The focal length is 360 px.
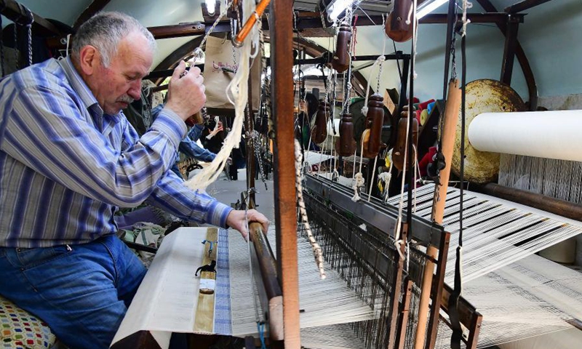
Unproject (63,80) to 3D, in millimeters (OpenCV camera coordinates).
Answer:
(-675, -280, 1062)

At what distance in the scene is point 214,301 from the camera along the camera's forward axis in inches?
41.6

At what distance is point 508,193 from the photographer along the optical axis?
2178mm

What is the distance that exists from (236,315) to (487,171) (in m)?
2.16

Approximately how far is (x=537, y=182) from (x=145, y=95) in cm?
318

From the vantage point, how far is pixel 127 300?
138 centimetres

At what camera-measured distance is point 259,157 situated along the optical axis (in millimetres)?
2031

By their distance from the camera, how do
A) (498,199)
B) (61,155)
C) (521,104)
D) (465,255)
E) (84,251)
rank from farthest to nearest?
(521,104) > (498,199) > (465,255) > (84,251) > (61,155)

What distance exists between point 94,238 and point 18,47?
1454mm

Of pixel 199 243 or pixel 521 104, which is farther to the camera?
pixel 521 104

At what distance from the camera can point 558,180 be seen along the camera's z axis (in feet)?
6.44

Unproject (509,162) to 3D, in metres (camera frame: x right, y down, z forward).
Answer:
(1.42, -0.08, 2.32)

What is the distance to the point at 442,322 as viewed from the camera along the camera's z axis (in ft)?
4.07

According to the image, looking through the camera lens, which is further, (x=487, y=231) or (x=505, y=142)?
(x=505, y=142)

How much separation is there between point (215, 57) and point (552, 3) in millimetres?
2667

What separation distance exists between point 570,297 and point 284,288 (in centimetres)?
141

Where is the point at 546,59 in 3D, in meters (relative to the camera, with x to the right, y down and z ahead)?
(2.07, -0.93, 2.90)

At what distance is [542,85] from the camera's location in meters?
3.00

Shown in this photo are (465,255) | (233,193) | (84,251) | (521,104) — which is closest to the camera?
(84,251)

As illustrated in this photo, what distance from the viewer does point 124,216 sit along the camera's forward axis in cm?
282

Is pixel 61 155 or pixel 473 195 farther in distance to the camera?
pixel 473 195

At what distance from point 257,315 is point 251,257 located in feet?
0.80

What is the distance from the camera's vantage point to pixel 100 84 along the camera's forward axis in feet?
3.78
